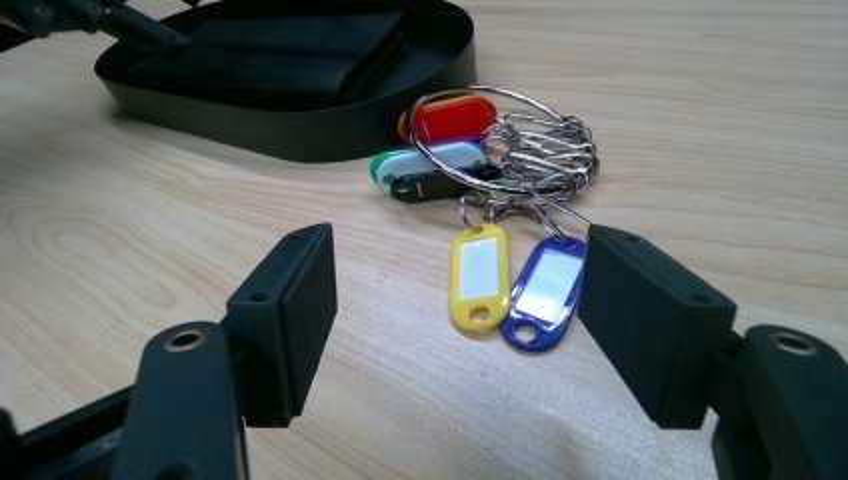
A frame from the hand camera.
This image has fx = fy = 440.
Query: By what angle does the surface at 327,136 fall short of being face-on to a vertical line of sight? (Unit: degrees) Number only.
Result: 88
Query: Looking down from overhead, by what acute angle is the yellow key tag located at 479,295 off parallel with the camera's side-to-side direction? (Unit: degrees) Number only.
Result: 82
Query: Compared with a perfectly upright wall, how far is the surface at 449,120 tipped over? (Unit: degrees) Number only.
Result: 22
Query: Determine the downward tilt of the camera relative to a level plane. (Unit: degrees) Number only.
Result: 45
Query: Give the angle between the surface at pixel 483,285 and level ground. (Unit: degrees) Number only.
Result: 8
